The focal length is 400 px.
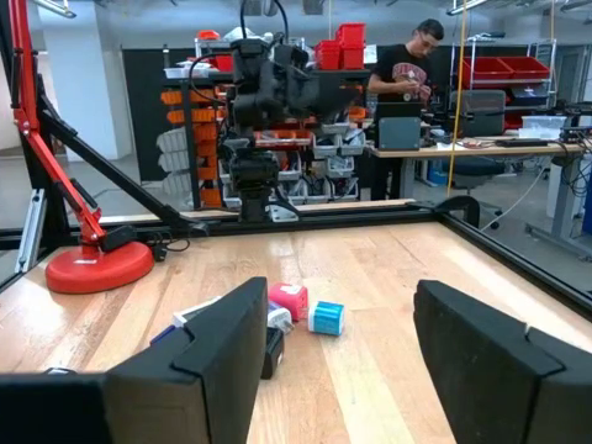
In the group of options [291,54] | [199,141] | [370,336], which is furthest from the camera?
[199,141]

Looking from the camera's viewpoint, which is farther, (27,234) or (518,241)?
(518,241)

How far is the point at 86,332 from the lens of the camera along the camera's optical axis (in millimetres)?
452

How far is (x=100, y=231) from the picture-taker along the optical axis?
23.24 inches

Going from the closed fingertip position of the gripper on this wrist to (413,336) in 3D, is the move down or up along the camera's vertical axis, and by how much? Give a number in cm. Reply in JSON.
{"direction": "down", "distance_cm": 10.2}

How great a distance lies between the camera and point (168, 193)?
3010 mm

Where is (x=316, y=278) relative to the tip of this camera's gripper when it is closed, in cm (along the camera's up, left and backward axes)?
(-6.0, -1.7, -46.3)

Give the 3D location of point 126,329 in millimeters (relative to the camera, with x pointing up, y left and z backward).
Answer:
(-123, 193, -455)

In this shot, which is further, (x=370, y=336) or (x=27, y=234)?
(x=27, y=234)

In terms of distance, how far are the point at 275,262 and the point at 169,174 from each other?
8.057 feet

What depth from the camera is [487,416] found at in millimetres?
71

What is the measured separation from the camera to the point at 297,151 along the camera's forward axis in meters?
2.426

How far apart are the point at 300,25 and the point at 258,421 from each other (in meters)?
5.218

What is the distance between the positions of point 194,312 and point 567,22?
6.173 meters

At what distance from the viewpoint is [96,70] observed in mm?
4899

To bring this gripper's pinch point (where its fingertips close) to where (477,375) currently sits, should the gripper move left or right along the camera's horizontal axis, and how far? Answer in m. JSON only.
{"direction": "right", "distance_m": 0.022}

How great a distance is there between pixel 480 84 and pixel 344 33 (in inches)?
97.42

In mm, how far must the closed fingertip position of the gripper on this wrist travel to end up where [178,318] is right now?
370

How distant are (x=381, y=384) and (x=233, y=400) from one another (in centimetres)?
31.5

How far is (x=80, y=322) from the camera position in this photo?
18.62 inches

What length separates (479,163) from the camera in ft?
10.034

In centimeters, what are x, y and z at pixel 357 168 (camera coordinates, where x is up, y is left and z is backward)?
(36.2, -41.4, -271.1)

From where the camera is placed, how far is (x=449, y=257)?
0.624 metres

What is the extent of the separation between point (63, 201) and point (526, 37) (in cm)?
591.2

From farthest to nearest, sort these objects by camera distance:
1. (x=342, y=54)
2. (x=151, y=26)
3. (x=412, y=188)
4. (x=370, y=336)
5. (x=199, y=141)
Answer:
(x=151, y=26) → (x=412, y=188) → (x=199, y=141) → (x=342, y=54) → (x=370, y=336)

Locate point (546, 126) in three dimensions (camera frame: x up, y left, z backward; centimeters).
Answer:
(64.9, -170.3, -268.2)

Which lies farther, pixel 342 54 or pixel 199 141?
pixel 199 141
